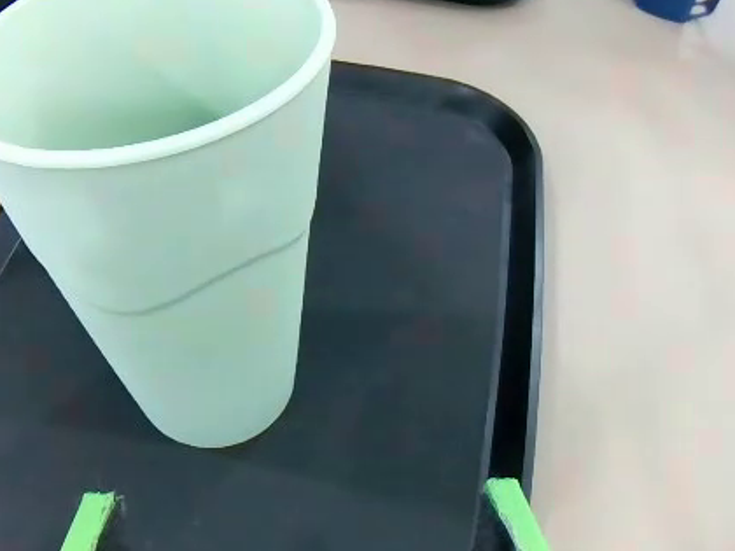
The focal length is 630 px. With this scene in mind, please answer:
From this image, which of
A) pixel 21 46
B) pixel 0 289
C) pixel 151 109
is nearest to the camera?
pixel 21 46

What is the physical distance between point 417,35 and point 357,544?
0.33 m

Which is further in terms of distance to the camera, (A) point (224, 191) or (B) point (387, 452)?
(B) point (387, 452)

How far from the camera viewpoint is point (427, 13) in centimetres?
43.8

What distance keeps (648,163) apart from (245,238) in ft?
1.01

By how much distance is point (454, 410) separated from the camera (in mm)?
249

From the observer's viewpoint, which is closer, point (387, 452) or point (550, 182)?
point (387, 452)

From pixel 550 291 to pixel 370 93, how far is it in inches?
6.32

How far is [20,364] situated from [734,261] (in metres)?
0.37

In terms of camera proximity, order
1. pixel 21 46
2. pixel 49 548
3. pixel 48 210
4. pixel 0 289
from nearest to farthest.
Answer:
pixel 48 210, pixel 21 46, pixel 49 548, pixel 0 289

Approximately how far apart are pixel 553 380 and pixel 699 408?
2.90 inches

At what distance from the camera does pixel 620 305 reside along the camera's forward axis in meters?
0.29

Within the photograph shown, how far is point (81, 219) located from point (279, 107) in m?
0.04

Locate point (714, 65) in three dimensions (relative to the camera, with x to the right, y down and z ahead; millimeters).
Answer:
(288, -176, 451)

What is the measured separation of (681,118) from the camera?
39.4 centimetres

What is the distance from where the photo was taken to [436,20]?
0.43 m

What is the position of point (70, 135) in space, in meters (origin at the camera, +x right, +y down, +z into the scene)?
(-0.077, -0.038, 0.152)

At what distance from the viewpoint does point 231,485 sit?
0.727ft

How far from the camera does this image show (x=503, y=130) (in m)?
0.35

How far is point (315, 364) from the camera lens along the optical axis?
0.840 feet

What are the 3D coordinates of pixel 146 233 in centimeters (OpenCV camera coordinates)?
(-4.1, -0.8, 11.3)

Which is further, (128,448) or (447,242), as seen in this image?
(447,242)

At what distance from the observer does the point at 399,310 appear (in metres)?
0.28
